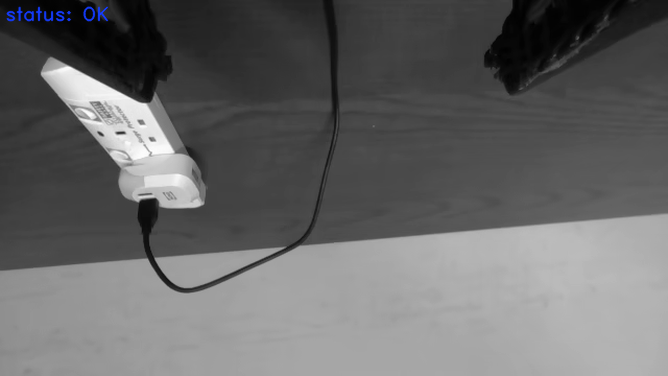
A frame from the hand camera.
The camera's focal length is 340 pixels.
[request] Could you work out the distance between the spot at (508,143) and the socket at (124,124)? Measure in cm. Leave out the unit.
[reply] 42.0
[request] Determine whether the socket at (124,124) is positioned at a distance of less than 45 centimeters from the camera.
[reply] Yes.
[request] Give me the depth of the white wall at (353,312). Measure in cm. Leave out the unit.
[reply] 55.7
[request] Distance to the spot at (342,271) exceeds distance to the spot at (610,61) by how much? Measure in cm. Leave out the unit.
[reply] 26.5
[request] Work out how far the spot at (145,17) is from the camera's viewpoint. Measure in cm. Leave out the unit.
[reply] 8.3
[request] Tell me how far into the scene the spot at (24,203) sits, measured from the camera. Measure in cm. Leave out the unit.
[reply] 39.3
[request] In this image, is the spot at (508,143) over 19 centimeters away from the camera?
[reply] Yes.
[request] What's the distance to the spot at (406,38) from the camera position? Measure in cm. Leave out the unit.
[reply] 27.8
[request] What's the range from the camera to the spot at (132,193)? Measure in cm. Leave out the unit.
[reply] 31.3
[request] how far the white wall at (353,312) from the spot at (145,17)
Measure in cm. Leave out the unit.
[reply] 53.9
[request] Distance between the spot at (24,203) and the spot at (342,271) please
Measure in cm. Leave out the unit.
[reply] 44.5
